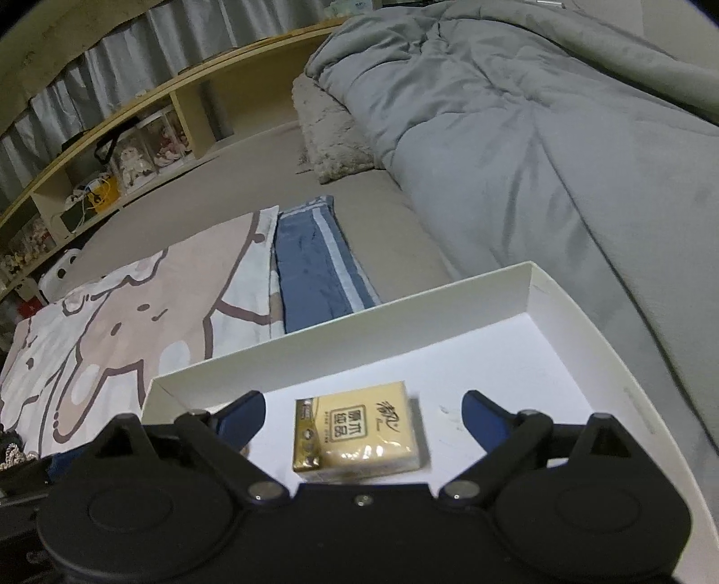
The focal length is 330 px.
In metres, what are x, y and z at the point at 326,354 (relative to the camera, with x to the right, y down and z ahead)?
(-0.030, 0.031, 0.242)

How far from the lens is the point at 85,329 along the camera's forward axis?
39.7cm

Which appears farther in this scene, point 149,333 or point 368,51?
point 368,51

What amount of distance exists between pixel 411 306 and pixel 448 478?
0.117 metres

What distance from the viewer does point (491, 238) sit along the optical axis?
269 millimetres

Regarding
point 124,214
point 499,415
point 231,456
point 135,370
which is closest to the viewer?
point 231,456

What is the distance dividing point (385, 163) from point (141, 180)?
3.125ft

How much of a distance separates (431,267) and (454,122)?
18.6 cm

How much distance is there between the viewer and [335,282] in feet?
1.108

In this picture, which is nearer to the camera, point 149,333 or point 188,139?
point 149,333

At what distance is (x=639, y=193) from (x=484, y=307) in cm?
14.5

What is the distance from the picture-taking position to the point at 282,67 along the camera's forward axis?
90.9 centimetres

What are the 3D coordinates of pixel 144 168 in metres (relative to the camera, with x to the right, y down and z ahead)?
(-0.770, -0.499, 0.895)

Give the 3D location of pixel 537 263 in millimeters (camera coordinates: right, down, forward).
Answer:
(127, -37, 226)

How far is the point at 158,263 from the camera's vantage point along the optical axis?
0.459m

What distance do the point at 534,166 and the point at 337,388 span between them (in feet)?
0.806

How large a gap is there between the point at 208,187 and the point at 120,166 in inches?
20.79

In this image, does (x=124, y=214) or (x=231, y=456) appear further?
(x=124, y=214)

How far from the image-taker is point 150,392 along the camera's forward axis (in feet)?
0.721

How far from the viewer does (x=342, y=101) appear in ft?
1.723

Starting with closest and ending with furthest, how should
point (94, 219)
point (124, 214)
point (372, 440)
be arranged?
point (372, 440), point (124, 214), point (94, 219)

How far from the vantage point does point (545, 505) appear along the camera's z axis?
4.6 centimetres

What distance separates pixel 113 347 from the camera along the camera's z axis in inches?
13.74
